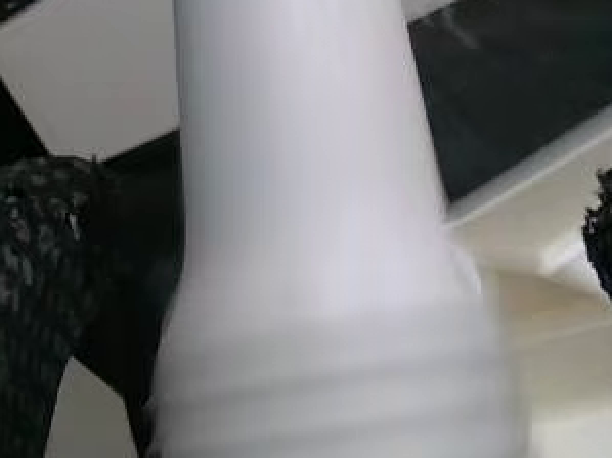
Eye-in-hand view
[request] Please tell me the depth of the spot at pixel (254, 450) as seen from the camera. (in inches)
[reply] ~2.6 in.
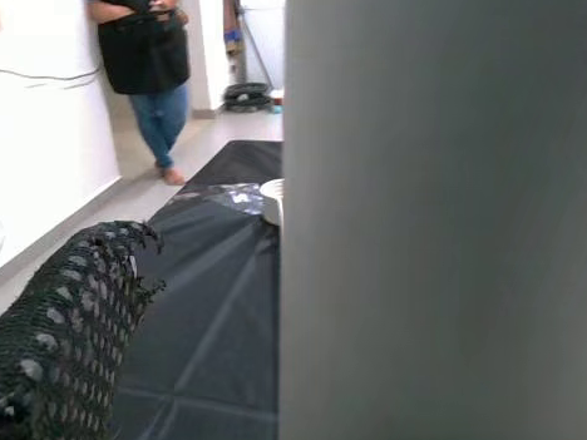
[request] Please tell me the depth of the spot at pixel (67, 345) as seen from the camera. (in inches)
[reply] ~2.6 in.
